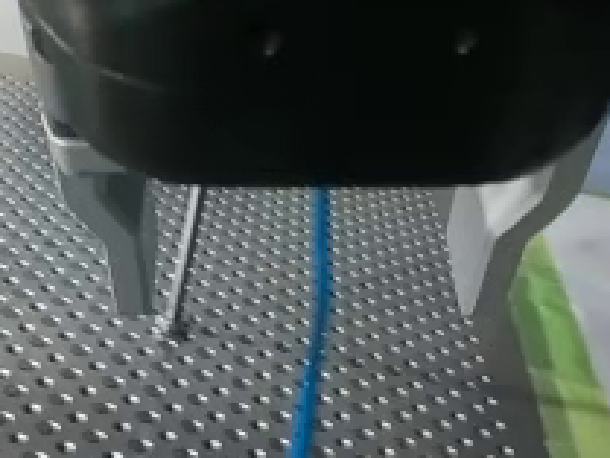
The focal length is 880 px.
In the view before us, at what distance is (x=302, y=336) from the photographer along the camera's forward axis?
1.578 feet

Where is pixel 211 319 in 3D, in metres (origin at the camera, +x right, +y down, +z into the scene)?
(-0.050, 0.049, 0.475)

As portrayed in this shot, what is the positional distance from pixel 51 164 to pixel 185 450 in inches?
11.75

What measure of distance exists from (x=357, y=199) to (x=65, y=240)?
0.243 metres

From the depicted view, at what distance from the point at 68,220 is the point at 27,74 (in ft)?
0.895

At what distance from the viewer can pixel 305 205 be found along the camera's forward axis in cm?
64.3

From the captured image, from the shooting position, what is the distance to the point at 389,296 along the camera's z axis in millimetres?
547

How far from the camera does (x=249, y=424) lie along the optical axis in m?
0.401

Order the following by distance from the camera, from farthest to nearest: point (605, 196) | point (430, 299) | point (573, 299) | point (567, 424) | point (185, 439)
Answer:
point (605, 196) → point (573, 299) → point (430, 299) → point (567, 424) → point (185, 439)

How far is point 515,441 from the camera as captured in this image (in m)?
0.440

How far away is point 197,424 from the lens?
394mm

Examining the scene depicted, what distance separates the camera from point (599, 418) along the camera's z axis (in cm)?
48.1

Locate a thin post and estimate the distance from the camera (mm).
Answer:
[182,261], 439 mm

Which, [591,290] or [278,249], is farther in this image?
[591,290]

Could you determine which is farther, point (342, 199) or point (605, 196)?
point (605, 196)

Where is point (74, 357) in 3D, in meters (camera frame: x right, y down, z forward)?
(-0.110, 0.061, 0.414)

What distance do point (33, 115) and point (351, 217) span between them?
0.260m

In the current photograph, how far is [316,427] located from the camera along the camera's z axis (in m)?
0.410
